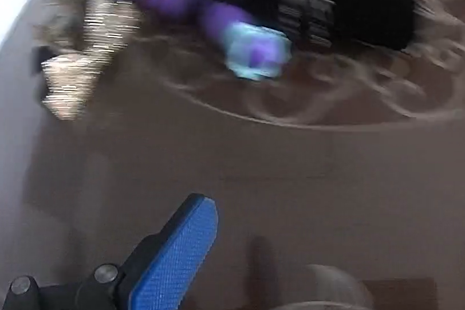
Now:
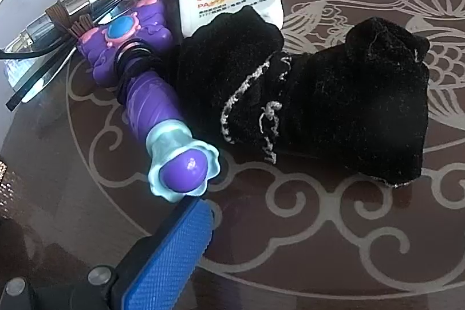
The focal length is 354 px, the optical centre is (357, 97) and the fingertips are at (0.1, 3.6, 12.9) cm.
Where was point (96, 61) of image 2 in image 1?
[164, 4]
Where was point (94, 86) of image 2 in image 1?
[156, 28]
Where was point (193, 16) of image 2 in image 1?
out of view
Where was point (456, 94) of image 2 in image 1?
[440, 2]
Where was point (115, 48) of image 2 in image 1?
out of view
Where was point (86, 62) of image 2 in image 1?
[148, 11]
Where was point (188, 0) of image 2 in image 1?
out of view
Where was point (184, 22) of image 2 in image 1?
out of view
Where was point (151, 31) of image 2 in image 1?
out of view
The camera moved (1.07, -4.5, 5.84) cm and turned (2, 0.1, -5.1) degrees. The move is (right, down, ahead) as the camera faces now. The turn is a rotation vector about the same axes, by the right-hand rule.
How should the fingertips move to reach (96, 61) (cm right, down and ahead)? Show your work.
In image 1: (164, 4)
Lens distortion: too large to triangulate
Depth by eye ≈ 13.7 cm
Right of the camera ≈ -12.7 cm
Down from the camera ≈ -1.8 cm
Offset = (right, down, depth) - fingertips = (-12.7, -1.8, 13.7) - (0.1, 3.6, 12.9) = (-12.8, -5.4, 0.8) cm
Between the fingers? no
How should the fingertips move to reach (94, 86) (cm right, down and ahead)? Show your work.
In image 1: (156, 28)
Lens distortion: too large to triangulate
Depth by eye ≈ 15.2 cm
Right of the camera ≈ -14.2 cm
Down from the camera ≈ -0.6 cm
Offset = (right, down, depth) - fingertips = (-14.2, -0.6, 15.2) - (0.1, 3.6, 12.9) = (-14.3, -4.2, 2.3) cm
Between the fingers? no
